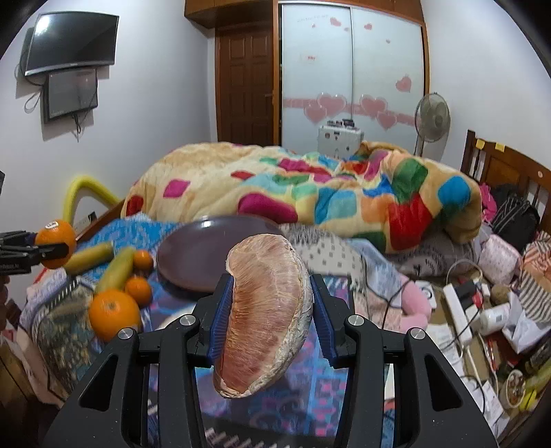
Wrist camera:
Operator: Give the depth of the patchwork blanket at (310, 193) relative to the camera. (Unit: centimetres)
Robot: About 58.4 cm
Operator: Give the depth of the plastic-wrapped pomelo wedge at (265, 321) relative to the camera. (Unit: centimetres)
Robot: About 9.5 cm
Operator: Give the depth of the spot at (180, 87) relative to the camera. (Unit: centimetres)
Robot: About 176.8 cm
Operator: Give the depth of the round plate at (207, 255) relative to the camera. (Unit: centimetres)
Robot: About 30.8 cm
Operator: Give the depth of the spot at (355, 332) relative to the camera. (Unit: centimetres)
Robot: About 6.8 cm
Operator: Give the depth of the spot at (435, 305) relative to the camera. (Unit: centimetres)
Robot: About 39.8 cm
